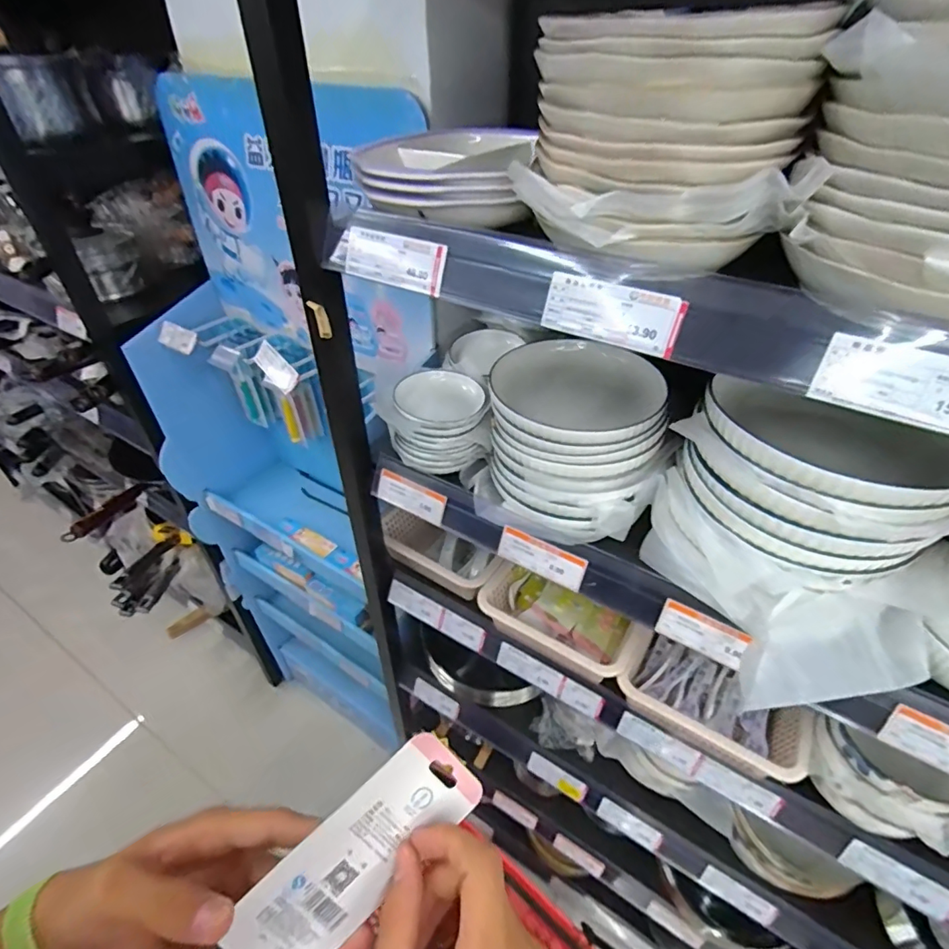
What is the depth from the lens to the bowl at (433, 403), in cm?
60.1
